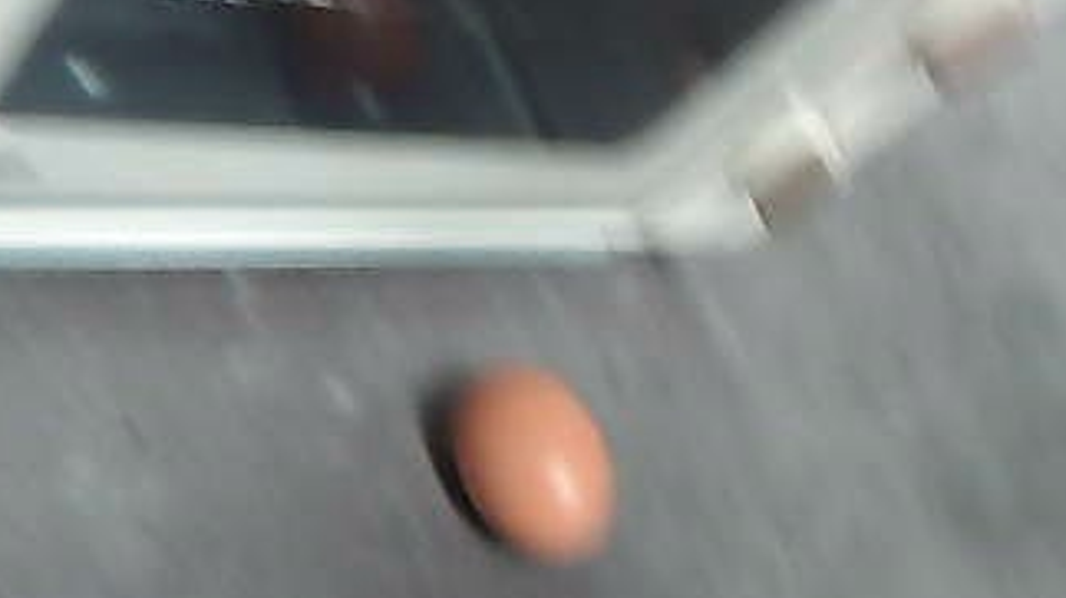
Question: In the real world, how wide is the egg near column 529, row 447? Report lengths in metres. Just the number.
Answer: 0.045

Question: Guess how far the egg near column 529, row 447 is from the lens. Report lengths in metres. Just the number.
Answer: 0.436

